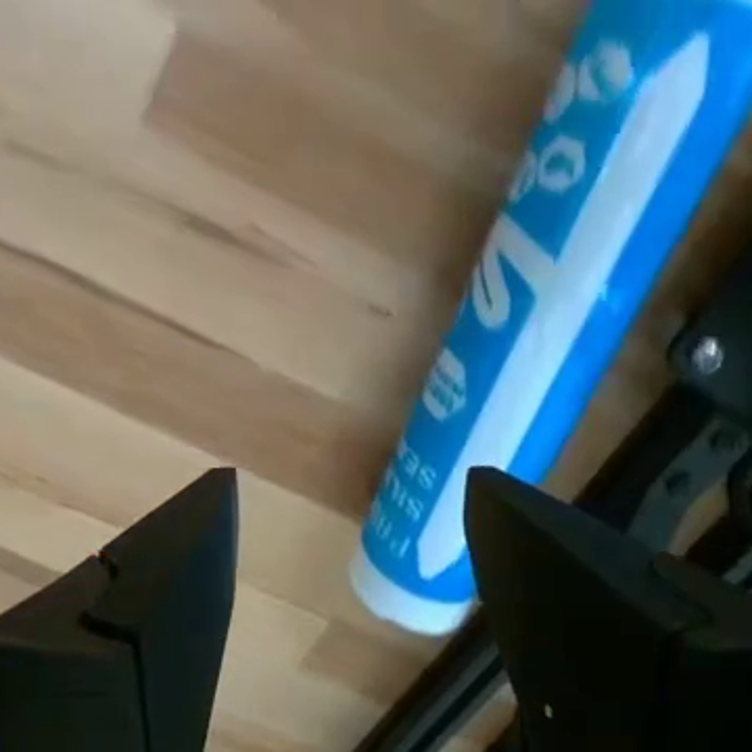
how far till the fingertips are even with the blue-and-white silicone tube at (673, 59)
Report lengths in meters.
around 0.074 meters
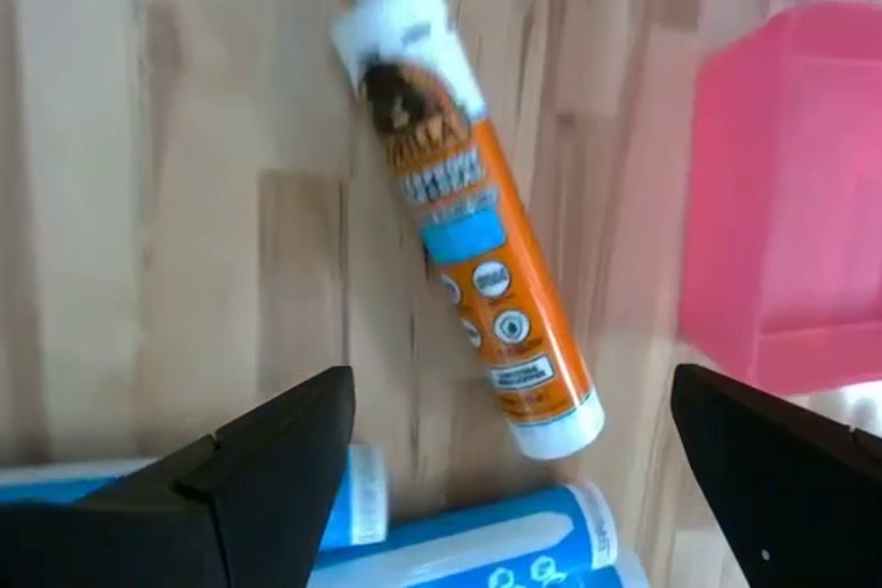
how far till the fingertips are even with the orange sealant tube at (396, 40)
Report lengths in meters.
around 0.129 meters
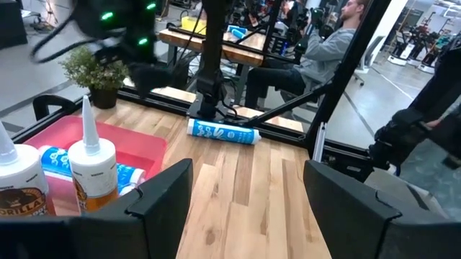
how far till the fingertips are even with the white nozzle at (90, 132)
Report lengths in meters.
around 0.140 meters
